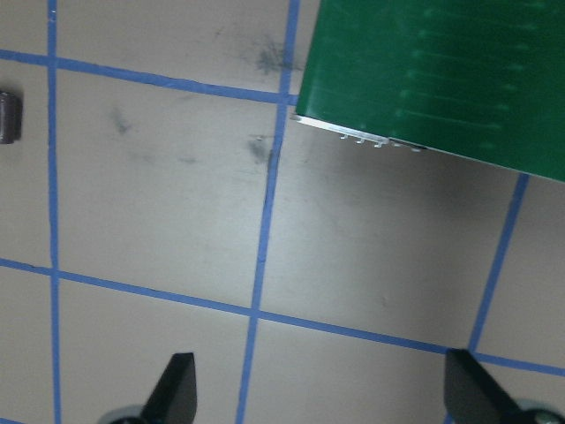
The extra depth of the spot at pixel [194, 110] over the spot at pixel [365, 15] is 10.1 cm.
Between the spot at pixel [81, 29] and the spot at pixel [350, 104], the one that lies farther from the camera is the spot at pixel [81, 29].
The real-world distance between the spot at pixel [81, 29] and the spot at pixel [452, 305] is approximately 48.0 cm.
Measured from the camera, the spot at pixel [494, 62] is 31.6 cm away.
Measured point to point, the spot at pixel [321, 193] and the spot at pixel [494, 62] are 19.2 cm apart.
